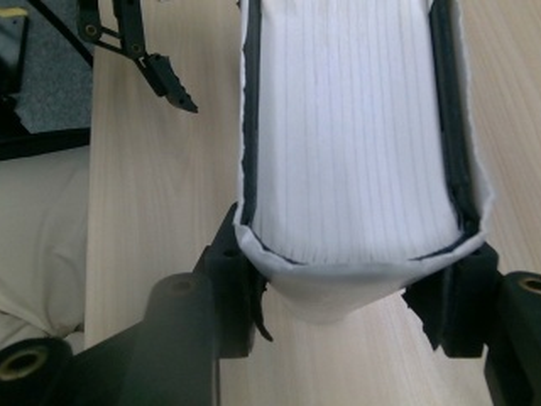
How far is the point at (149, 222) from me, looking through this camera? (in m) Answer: Around 0.289 m
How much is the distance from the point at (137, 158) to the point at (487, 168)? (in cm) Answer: Around 28.0 cm
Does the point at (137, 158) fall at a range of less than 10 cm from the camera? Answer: Nope
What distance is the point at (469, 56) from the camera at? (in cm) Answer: Around 30.8 cm
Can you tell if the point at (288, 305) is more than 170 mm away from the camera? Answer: Yep
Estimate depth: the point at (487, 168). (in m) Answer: Around 0.274 m
